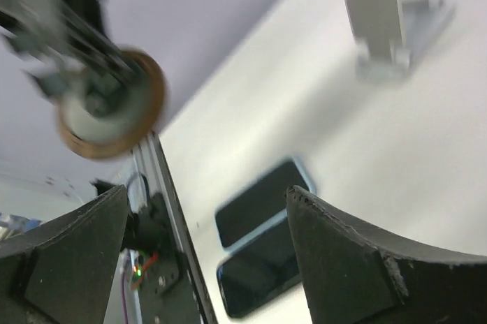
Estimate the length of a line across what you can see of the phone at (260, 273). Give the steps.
True size ≈ 7.3 cm
Endpoints: (244, 246), (276, 297)
Apparent size = √((276 − 244)² + (297 − 246)²) = 60 px
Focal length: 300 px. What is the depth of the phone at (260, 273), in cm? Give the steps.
Distance from the camera = focal length × true size ÷ apparent size = 300 × 7.3 ÷ 60 = 36.5 cm
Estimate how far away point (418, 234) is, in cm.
27.7
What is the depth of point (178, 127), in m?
0.672
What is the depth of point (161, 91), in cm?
22.2
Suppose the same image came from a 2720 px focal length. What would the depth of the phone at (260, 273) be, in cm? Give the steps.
Distance from the camera = focal length × true size ÷ apparent size = 2720 × 7.3 ÷ 60 = 330.9 cm
